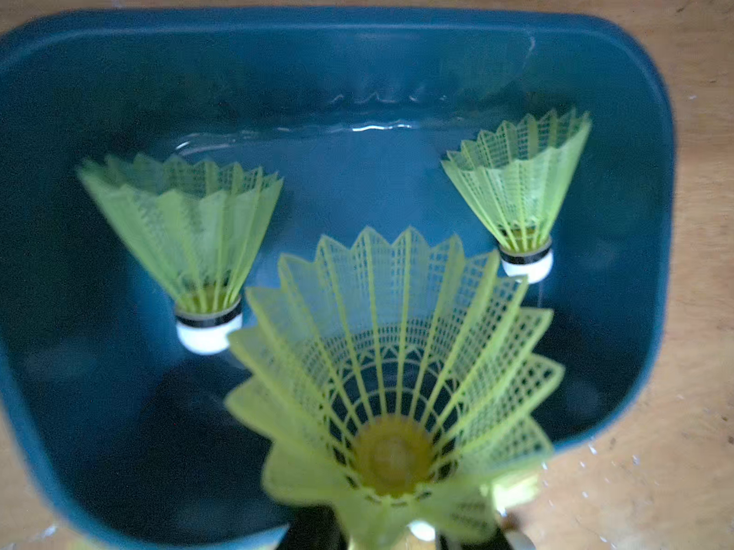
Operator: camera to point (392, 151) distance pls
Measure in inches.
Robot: 6.2 inches
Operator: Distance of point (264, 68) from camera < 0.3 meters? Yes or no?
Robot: Yes
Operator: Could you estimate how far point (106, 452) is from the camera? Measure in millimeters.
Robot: 118 millimeters
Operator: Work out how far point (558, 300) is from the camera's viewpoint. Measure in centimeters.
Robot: 17.8 centimeters
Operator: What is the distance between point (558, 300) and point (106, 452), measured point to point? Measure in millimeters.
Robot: 223 millimeters
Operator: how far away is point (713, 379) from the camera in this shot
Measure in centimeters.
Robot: 23.8 centimeters
